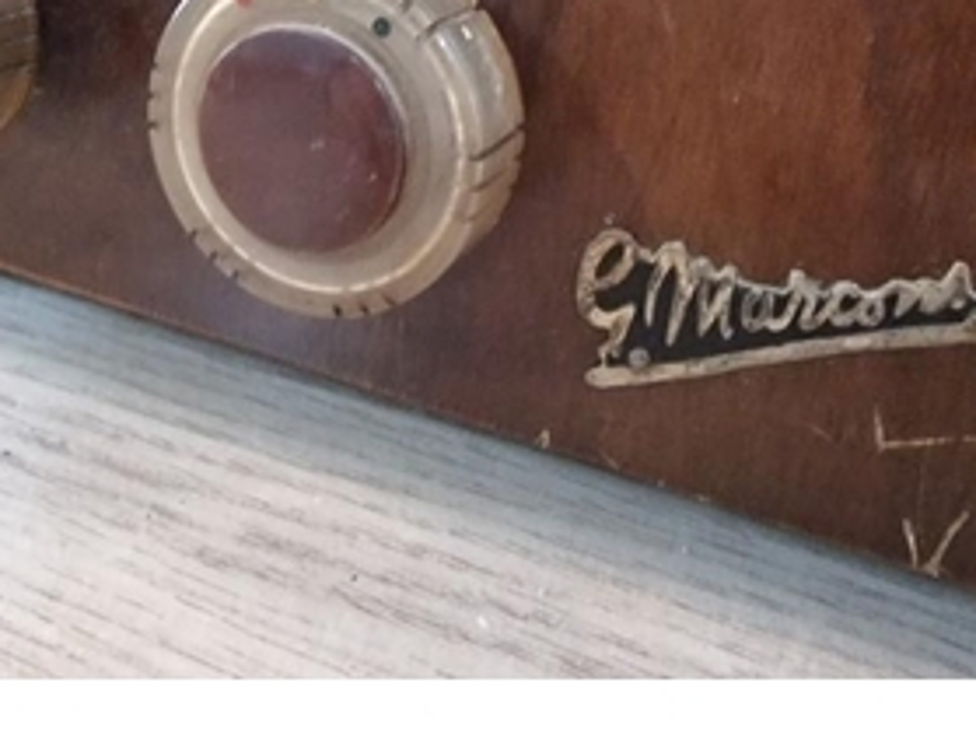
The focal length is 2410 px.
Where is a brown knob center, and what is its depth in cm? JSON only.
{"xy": [302, 141], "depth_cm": 25.1}
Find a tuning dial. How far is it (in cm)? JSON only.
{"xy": [334, 124], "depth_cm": 25.0}
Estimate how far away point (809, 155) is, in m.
0.247
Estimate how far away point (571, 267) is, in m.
0.263
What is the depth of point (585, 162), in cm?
25.9
